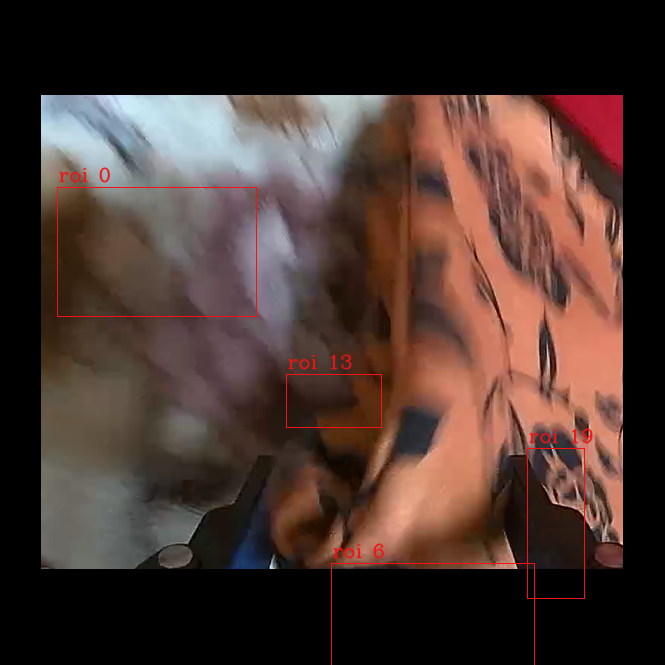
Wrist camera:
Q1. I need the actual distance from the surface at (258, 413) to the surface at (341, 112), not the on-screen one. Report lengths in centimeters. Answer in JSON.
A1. {"answer_cm": 15.1}

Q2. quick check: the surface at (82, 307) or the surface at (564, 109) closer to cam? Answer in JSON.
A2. {"answer": "surface at (82, 307)"}

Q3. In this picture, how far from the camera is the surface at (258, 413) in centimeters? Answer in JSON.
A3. {"answer_cm": 15.0}

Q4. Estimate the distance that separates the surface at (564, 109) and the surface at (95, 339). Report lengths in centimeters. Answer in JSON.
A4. {"answer_cm": 47.6}

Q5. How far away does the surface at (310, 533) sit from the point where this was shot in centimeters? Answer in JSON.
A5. {"answer_cm": 9.4}

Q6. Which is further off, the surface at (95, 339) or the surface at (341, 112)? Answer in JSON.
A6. {"answer": "surface at (341, 112)"}

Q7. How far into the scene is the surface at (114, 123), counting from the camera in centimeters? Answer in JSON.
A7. {"answer_cm": 13.9}

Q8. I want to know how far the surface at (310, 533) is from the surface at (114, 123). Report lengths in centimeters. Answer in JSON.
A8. {"answer_cm": 14.1}

